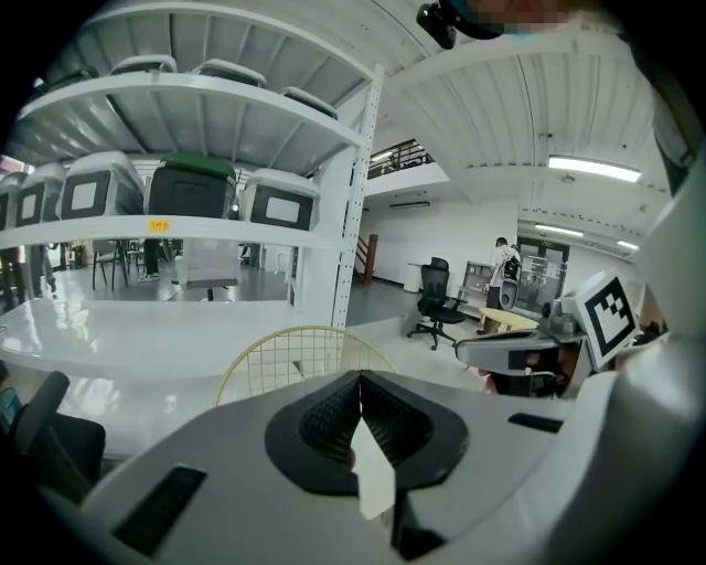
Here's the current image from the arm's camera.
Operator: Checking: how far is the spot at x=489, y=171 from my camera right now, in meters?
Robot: 2.10 m
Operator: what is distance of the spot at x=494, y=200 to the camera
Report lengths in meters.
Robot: 2.98 m
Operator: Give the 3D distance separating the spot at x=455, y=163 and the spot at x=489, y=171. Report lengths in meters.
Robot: 0.68 m
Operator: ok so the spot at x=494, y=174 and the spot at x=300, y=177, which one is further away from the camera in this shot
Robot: The spot at x=494, y=174
